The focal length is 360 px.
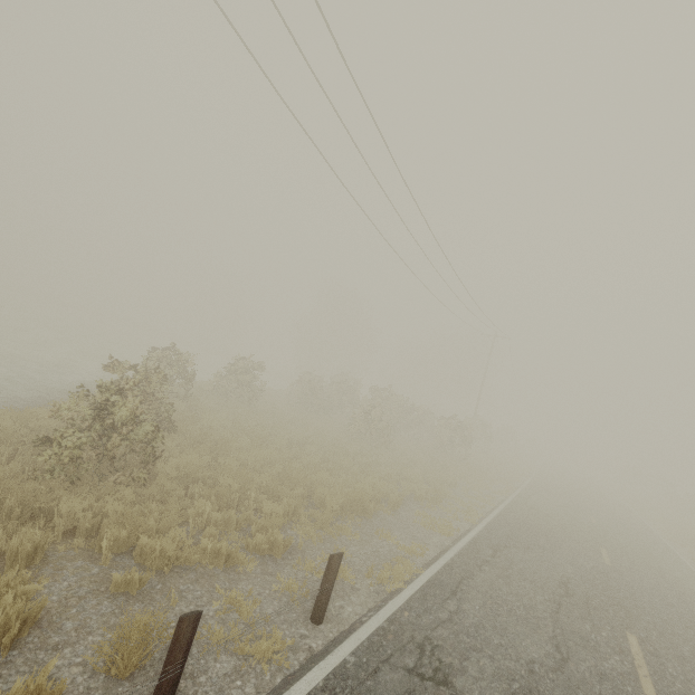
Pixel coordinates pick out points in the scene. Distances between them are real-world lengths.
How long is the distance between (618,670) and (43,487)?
987 centimetres

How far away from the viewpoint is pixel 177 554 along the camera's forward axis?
5.55 metres

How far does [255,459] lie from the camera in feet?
36.9

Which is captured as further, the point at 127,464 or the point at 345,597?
the point at 127,464

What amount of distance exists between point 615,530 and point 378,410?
13016 millimetres

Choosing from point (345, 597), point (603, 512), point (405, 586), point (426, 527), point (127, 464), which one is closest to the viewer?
point (345, 597)

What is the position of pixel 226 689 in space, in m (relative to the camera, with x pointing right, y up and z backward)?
(-1.29, -3.65, -3.80)

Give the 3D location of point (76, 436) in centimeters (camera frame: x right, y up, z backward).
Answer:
(-492, -163, -649)

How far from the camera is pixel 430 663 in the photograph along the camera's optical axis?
4850 mm

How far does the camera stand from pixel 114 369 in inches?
397

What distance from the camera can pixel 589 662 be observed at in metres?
5.93

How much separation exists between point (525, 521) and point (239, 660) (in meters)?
13.3

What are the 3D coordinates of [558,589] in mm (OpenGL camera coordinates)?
(4979, -5748, -8450)

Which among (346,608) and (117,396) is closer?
(346,608)

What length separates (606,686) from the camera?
543 cm

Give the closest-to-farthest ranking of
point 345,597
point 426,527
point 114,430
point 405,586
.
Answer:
point 345,597
point 405,586
point 114,430
point 426,527

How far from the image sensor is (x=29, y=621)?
3.71 meters

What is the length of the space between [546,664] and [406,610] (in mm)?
2220

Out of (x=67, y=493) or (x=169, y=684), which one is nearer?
(x=169, y=684)
